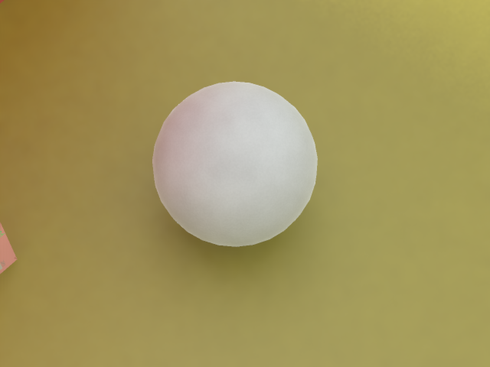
[request] Determine the distance from the spot at pixel (186, 233) to the ball seen at (234, 164). (Unit: millimetres) Answer in JSON.
[reply] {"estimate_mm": 68}
[request] How far away from the viewer does the ball seen at (234, 164) sit in millimetres? Answer in JSON.
[reply] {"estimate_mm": 418}
[request] Need the closer of the spot at pixel (374, 30) and the spot at pixel (200, 140) to the camera. Answer in JSON.
[reply] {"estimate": "spot at pixel (200, 140)"}
[request] Distance between the spot at pixel (161, 197) and the spot at pixel (220, 128) please
(Unit: millimetres) Answer in JSON.
[reply] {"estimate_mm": 43}
[request] Could you estimate how far the spot at pixel (308, 145) is from the camera in millimetres? Answer in JSON.
[reply] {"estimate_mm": 437}
[request] Is the spot at pixel (220, 128) nearer the camera than the spot at pixel (319, 186) is? Answer in JSON.
[reply] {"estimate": true}
